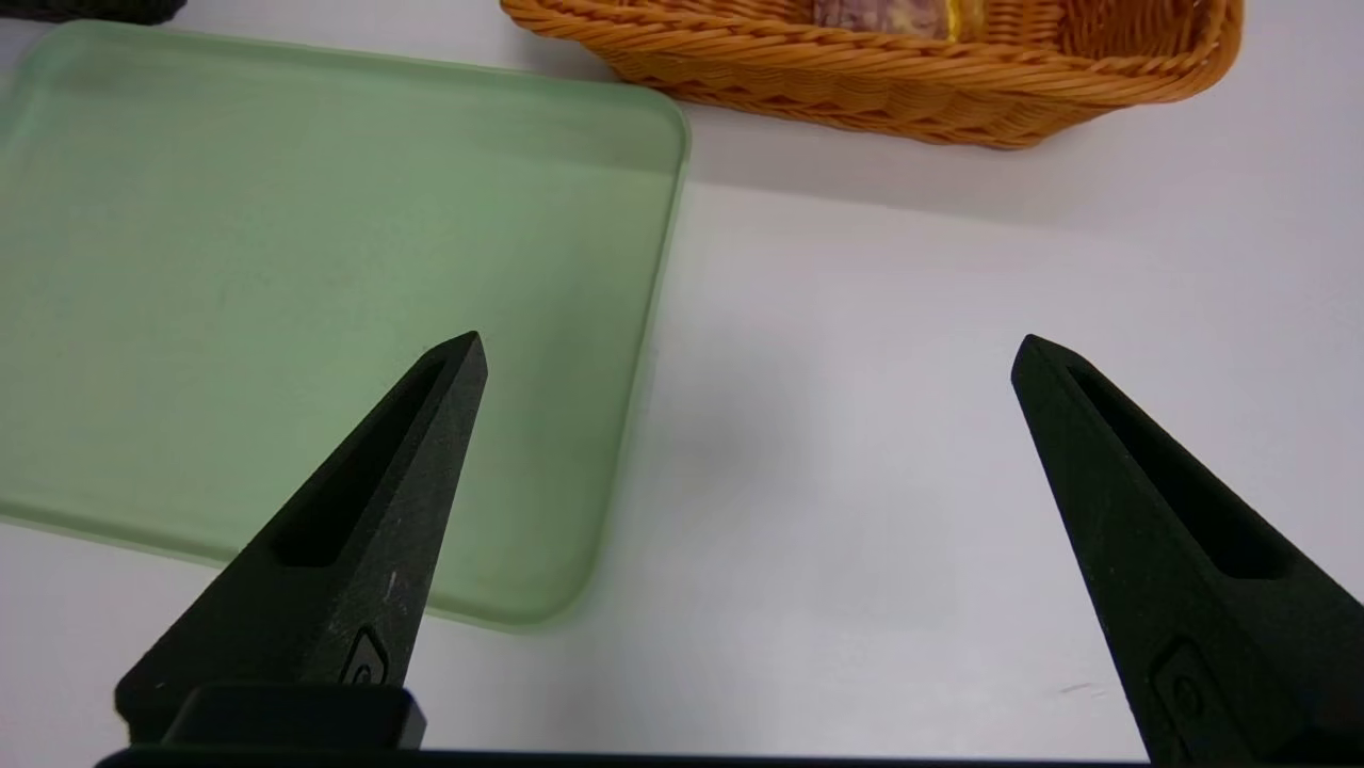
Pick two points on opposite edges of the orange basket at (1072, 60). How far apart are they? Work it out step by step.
True span ≈ 25.4 cm
Edges: (617, 74), (1223, 74)
Span in the image = 1223 − 617 = 606 px
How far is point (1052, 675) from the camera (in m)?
0.28
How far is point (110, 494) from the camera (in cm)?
32.0
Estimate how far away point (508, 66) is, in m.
0.38
